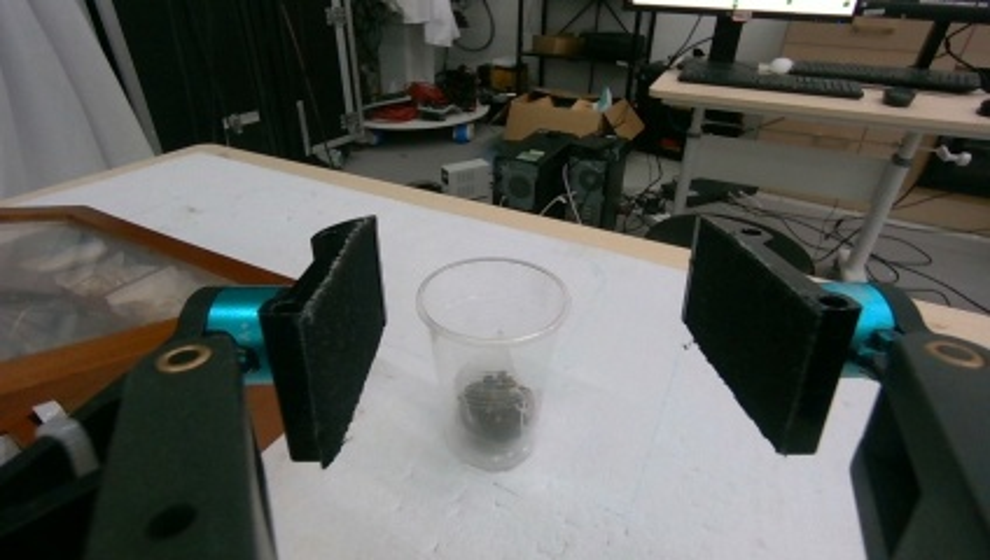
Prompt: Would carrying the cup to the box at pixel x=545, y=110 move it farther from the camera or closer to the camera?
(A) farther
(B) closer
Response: (A) farther

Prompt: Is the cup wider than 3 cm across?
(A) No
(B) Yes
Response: (B) Yes

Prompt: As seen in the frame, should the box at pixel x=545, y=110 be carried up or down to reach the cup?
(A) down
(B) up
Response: (A) down

